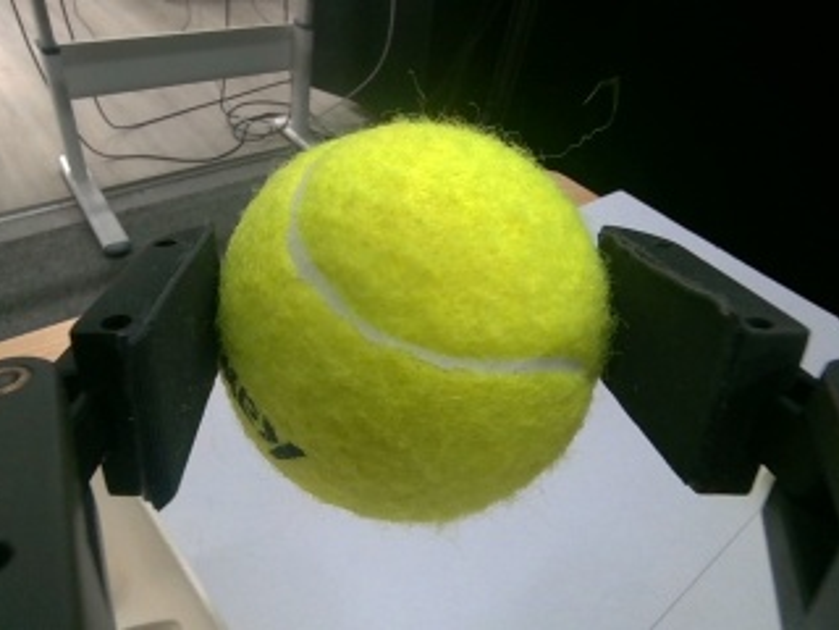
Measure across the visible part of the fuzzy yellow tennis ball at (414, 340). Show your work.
True span ≈ 5.3 cm
Opposite edges: (414, 122), (414, 521)
Span in pixels = 521 - 122 = 399 px
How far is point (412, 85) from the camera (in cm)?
185.1
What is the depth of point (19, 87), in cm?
214.1
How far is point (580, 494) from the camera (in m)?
0.36
